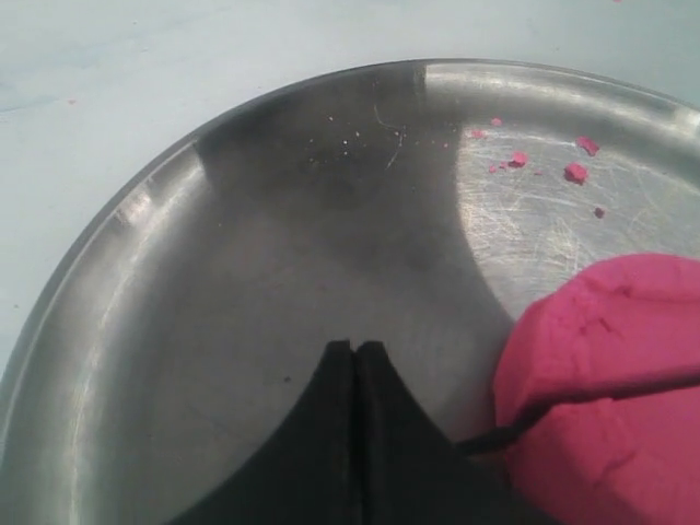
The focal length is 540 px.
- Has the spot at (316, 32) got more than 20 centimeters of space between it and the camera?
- Yes.
